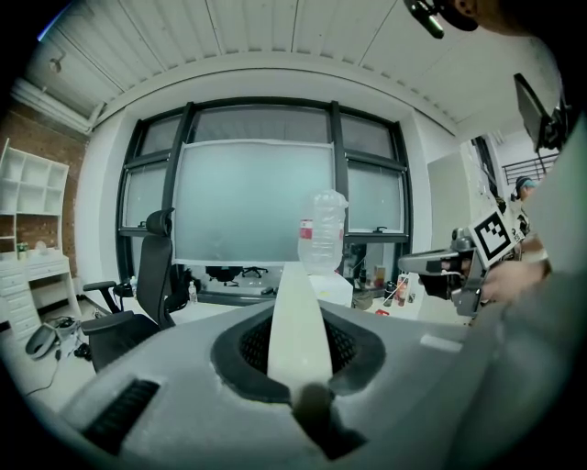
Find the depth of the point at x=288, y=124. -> About 4.3 feet.
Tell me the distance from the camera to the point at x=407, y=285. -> About 3.7 feet.
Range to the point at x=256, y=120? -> About 4.2 feet.
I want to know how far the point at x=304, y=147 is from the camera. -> About 4.3 feet.
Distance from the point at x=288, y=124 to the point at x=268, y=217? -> About 3.5 feet.
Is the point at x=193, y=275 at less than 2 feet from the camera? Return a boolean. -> False
